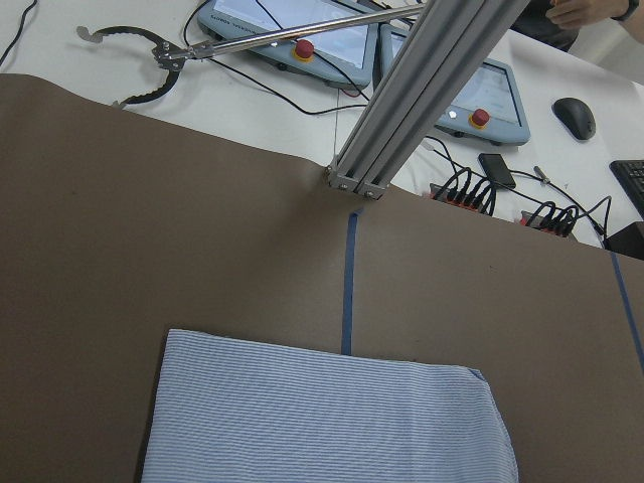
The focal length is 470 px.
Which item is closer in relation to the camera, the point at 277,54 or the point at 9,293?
the point at 9,293

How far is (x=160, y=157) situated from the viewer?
0.488 m

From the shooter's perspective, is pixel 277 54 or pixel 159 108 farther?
pixel 277 54

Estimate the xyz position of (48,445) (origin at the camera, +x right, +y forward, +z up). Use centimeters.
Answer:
(-19.7, 33.5, -14.5)

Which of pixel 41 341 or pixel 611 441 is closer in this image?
pixel 41 341

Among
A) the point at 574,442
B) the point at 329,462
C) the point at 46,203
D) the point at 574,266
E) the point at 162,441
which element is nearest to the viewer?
the point at 162,441

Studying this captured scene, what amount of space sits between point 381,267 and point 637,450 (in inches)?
13.57

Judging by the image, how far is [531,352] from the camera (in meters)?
0.527

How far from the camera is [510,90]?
3.008ft

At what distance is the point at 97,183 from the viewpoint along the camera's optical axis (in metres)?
0.449

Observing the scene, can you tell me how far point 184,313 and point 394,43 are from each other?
26.63 inches

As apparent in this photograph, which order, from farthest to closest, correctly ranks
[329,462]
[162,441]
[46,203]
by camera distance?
[46,203] → [329,462] → [162,441]

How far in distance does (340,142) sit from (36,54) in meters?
0.438

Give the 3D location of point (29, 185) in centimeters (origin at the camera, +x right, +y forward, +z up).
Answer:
(-26.6, 42.5, 5.3)

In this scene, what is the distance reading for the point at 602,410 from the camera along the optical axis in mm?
520

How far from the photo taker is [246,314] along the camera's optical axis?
17.12 inches

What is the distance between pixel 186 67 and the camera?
2.322 ft

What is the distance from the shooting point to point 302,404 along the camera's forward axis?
0.408m

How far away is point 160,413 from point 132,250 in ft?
0.488

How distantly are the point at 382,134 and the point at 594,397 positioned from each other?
379 millimetres

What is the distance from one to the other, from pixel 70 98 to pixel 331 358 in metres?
0.378

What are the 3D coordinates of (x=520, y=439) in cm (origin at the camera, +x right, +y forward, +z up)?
(19.9, 46.8, -19.5)

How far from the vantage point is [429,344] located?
19.16 inches
